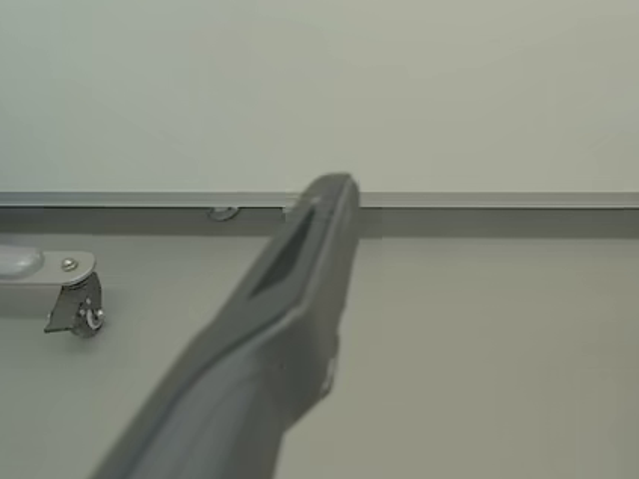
**If I'm looking through this camera, how far away is the spot at pixel (194, 290)? Tell me briefly.**
The depth is 0.857 m.

**depth check: the spot at pixel (351, 38) beyond the spot at pixel (103, 103)? Reply YES or NO.**
NO.

**The spot at pixel (367, 77) is how far from the camera? Tell me briefly.**
The depth is 0.709 m.

